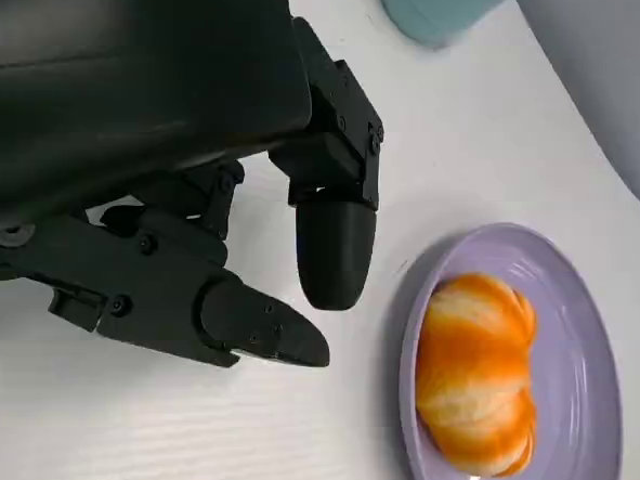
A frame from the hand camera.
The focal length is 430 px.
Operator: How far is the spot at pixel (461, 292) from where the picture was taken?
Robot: 8.8 in
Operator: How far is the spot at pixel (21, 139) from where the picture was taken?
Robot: 2.0 in
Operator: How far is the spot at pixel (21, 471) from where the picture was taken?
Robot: 5.5 in
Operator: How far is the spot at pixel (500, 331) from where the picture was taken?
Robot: 8.2 in
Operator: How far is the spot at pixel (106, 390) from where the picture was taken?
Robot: 6.2 in
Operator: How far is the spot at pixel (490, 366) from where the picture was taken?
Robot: 7.9 in
